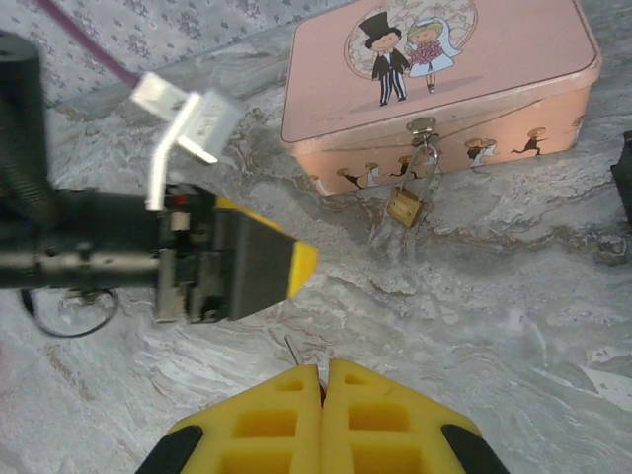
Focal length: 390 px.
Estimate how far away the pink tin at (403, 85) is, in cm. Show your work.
Physical span: about 24.1 cm
Endpoints: (285, 108), (599, 49)
Apparent span = sqrt((599 - 285)^2 + (108 - 49)^2) = 319 px
Distance = focal length * physical span / apparent span = 390 * 24.1 / 319 = 29.5 cm
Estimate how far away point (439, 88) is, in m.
0.297
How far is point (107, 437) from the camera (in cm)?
37.2
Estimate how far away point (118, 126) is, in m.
0.646
